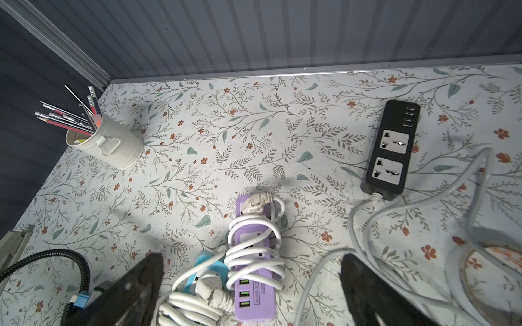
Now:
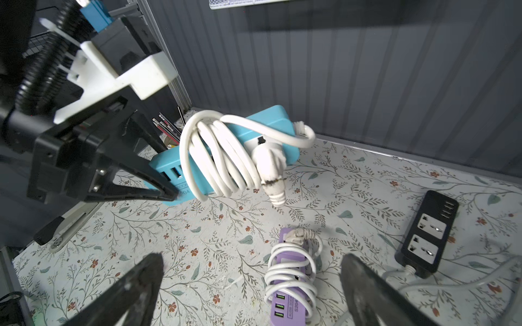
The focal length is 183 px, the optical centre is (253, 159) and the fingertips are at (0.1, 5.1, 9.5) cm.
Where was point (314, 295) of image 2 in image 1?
[282, 265]
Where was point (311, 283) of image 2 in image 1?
[277, 254]
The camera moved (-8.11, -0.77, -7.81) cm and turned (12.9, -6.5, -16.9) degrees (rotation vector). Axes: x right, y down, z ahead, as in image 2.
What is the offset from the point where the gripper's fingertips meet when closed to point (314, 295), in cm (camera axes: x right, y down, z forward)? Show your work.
In image 1: (282, 265)
Lens distortion: small
With the camera's turn undone = (282, 265) rotated by (-12.9, 6.5, 16.9) degrees = (265, 340)
Shift in x = 265 - 314 = -49 px
Pixels from centre = 265 - 253 = 12 px
Depth = (focal length × move right - pixels from centre × move ahead) / shift = (183 × (-8.11) - 12 × (-7.81)) / (-49) = (-1484.13 - (-93.72)) / (-49) = -1390.41 / (-49) = 28.4 cm
Right of the camera ≈ 9.6 cm
Down from the camera ≈ 19.7 cm
Offset = (right, down, depth) - fingertips = (9.6, 19.7, 28.4) - (0.1, 5.1, 9.5) = (9.5, 14.6, 18.9) cm
If I closed now, would that point be between the fingertips? no
